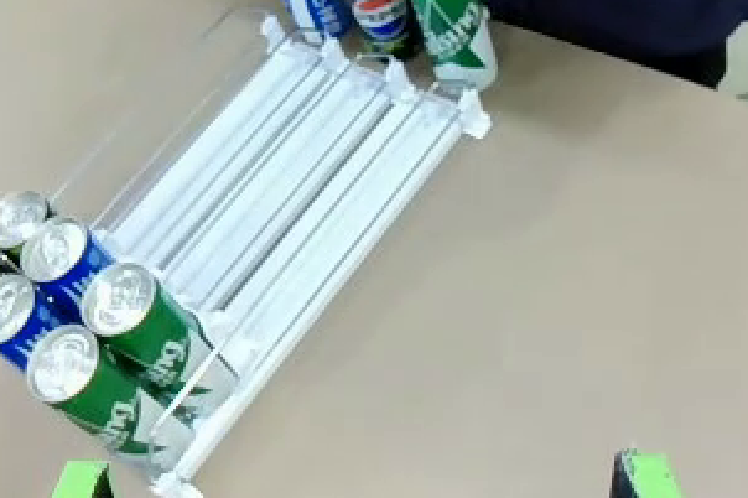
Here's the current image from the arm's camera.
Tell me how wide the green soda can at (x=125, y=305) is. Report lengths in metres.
around 0.049 m

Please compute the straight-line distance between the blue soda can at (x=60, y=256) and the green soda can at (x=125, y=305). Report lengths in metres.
around 0.074 m

